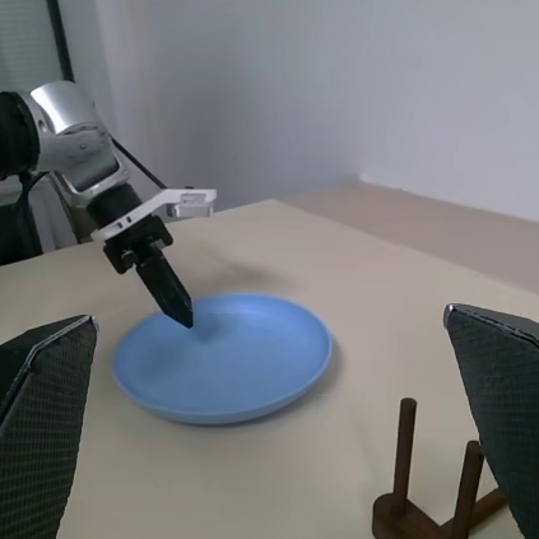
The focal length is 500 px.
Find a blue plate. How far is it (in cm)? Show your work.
Position in the image: (255, 351)
Opposite edges: (117, 381), (330, 338)
Apparent size = √((330 − 117)² + (381 − 338)²) = 217 px
Physical size ≈ 18.6 cm
Depth = focal length × physical size ÷ apparent size = 500 × 18.6 ÷ 217 = 42.9 cm
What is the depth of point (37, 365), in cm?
7.3
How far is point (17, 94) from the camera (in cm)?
39.4
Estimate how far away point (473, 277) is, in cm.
55.5
